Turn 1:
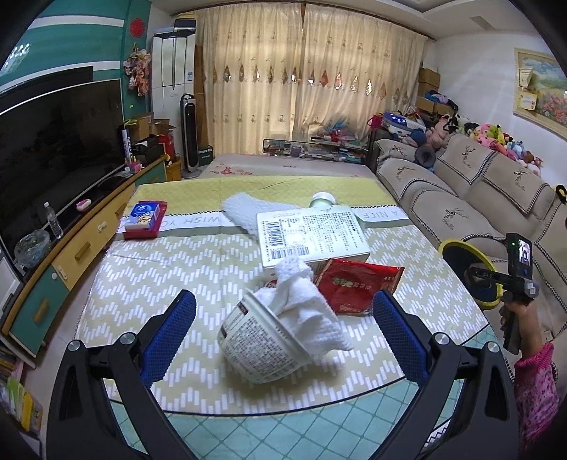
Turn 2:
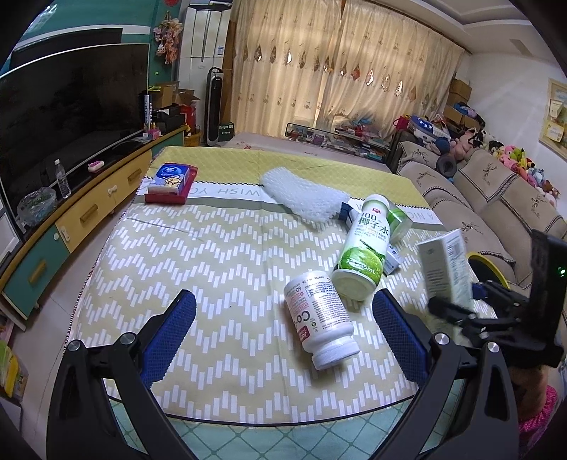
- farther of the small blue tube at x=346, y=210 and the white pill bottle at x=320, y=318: The small blue tube.
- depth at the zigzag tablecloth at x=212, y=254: 0.25 m.
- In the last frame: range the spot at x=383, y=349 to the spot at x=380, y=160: 2.58 m.
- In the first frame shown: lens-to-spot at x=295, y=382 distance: 0.18 m.
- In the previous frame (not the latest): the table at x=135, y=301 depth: 0.23 m.
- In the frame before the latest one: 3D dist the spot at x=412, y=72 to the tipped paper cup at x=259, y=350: 3.35 m.
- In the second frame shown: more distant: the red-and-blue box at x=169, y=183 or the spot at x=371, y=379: The red-and-blue box at x=169, y=183.
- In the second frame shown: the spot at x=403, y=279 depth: 0.26 m.
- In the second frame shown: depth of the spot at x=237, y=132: 2.62 m.
